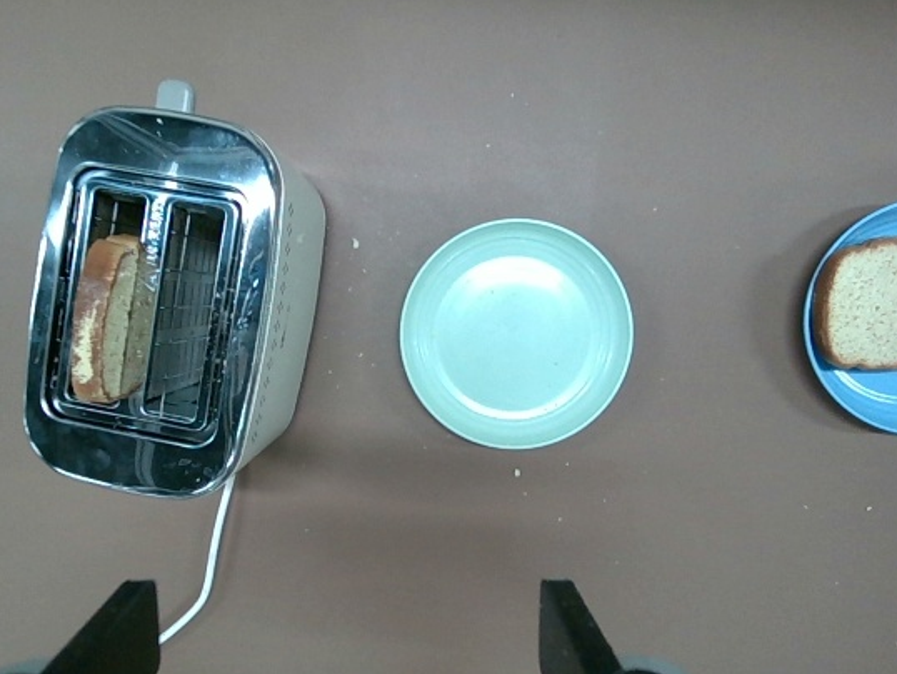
| fingertip-to-toaster at (290, 276) displacement (centimeters) | left 6.2, up 8.8 and forward 30.2 |
